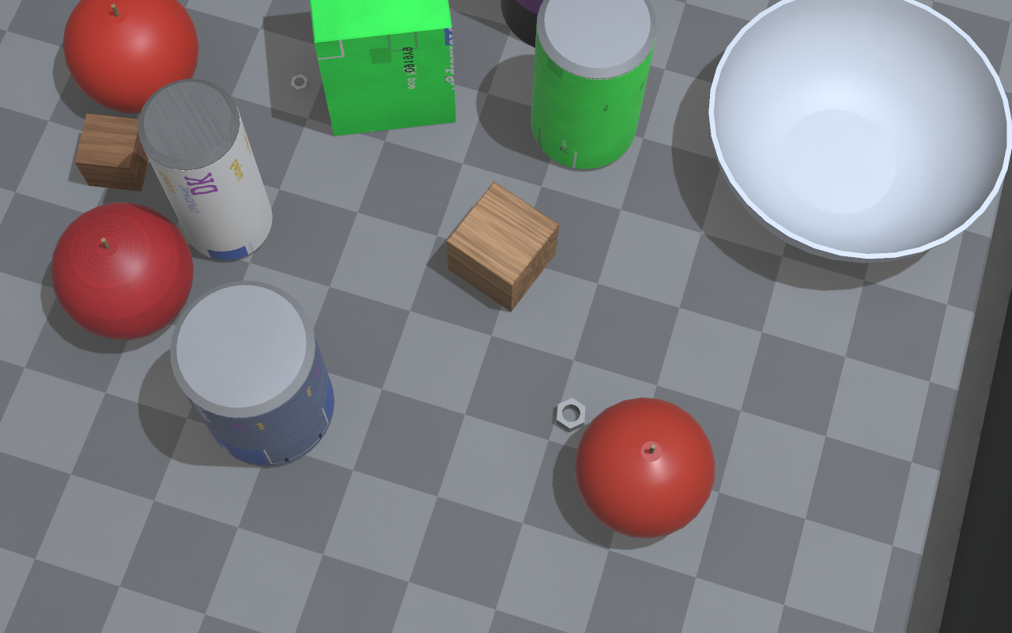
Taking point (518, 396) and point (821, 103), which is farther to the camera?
point (821, 103)

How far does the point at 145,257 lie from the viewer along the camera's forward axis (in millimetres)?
809

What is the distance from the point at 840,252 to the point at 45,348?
0.462m

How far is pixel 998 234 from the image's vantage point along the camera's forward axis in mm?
1647

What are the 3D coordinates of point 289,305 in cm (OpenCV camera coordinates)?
(-11.1, -0.6, 75.7)

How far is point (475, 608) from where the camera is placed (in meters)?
0.815

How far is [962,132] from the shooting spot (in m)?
0.888

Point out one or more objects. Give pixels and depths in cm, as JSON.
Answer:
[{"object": "can", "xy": [590, 77], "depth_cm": 79.4}, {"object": "nut", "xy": [574, 406], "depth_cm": 84.8}]

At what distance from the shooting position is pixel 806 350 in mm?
868

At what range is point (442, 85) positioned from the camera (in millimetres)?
868

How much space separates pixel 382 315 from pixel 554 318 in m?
0.102

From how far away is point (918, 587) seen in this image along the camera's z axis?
1512mm

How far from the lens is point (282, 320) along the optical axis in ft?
2.473

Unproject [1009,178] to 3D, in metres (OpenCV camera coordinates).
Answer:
(0.572, -0.157, 1.671)

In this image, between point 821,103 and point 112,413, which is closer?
point 112,413

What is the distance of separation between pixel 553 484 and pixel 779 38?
1.004ft

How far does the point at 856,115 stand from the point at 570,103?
0.204 m
